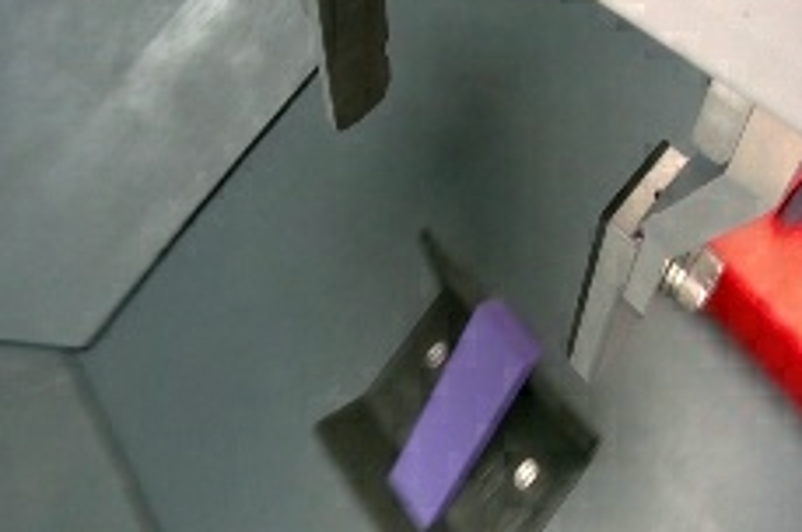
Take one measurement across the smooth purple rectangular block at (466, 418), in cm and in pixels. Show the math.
Physical size ≈ 3.6 cm
Endpoints: (431, 397), (493, 435)
Size in the image = √((493 - 431)² + (435 - 397)²) = 73 px
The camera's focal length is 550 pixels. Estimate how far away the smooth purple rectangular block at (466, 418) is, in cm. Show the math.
Depth = focal length × physical size / size in the image = 550 × 3.6 / 73 = 27.1 cm
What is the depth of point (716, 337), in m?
0.318
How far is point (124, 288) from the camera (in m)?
0.396
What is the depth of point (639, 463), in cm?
31.2
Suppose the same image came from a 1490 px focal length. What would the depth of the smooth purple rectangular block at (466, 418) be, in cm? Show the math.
Depth = focal length × physical size / size in the image = 1490 × 3.6 / 73 = 73.5 cm
